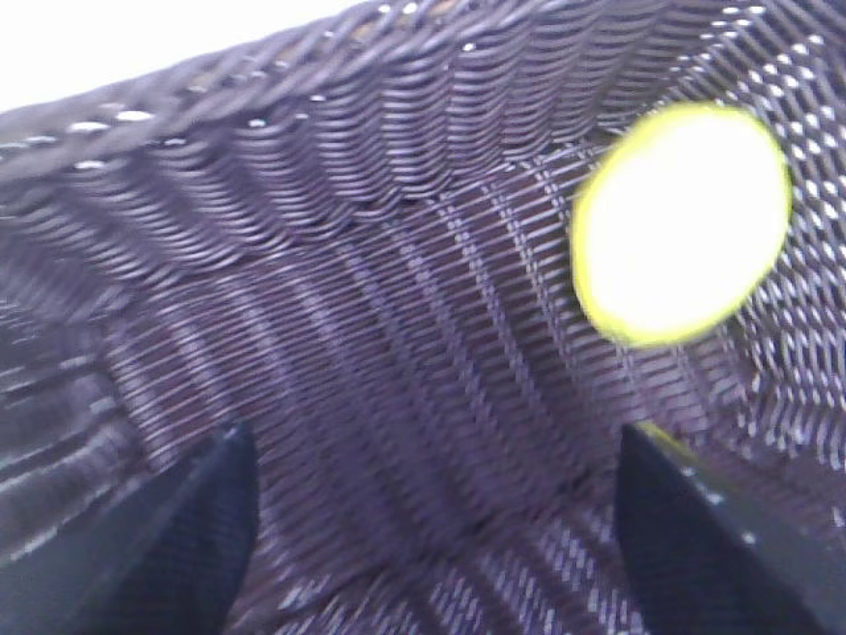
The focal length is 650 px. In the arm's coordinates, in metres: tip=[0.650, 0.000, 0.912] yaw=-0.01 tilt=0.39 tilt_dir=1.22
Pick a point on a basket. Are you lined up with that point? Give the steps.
Basket: pixel (454, 377)
Spot straight below the gripper: (385, 383)
Gap right in the picture ≈ 0.027 m
Gap up in the picture ≈ 0.002 m
Picture right, in the arm's axes = (cos(yaw), sin(yaw)) = (cos(-0.01), sin(-0.01)) = (1.000, -0.010)
Picture up, in the arm's axes = (-sin(yaw), cos(yaw)) = (0.010, 1.000)
Move = gap right × picture right + gap up × picture up = 0.027 × (1.000, -0.010) + 0.002 × (0.010, 1.000) = (0.027, 0.002) m
Target = tip + move = (0.650, 0.000) + (0.027, 0.002) = (0.677, 0.002) m
Distance to move = √(0.027² + 0.002²) = 0.027 m
Lined up (within 0.02 m)? 0.027 ≥ 0.02, so no
